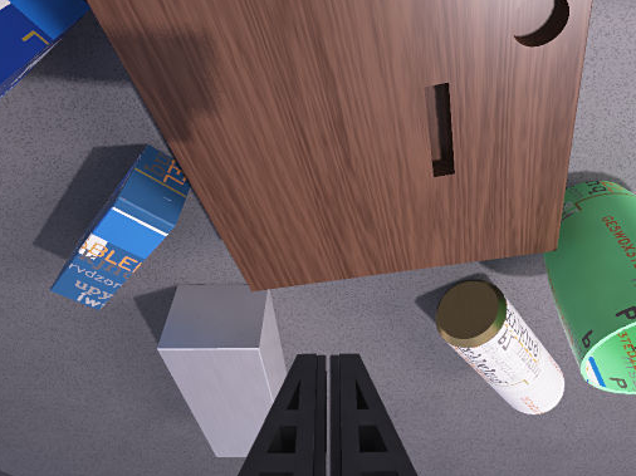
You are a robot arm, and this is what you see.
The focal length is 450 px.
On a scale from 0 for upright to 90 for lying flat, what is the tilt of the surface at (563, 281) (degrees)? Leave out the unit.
4
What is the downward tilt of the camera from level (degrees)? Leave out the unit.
43
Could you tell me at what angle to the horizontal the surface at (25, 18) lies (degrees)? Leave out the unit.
90
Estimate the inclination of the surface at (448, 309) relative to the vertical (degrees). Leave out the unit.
0
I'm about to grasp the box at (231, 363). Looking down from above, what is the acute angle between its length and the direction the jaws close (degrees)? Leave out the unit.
88
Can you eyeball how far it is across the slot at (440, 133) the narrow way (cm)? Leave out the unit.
1.0
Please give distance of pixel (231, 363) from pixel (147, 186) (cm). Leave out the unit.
14.6
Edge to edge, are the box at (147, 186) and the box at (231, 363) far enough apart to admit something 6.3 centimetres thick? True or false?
False.
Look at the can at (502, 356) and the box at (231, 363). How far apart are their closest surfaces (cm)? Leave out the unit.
12.4
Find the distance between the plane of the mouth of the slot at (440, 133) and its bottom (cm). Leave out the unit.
1.2
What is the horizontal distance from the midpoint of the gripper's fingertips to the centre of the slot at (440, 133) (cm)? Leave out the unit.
4.6
